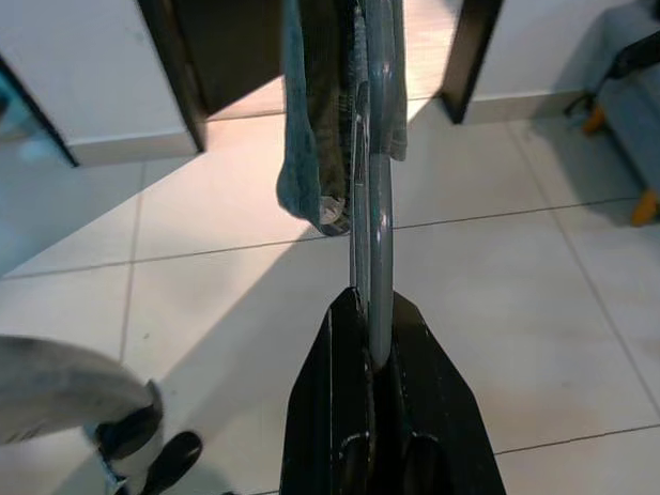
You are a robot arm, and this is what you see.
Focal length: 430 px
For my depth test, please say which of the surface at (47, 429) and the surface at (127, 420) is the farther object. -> surface at (127, 420)
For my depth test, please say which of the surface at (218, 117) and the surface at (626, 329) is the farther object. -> surface at (218, 117)
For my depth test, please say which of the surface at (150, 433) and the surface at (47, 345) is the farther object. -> surface at (150, 433)
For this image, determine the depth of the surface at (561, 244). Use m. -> 0.99
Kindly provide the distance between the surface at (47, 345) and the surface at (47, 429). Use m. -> 0.08
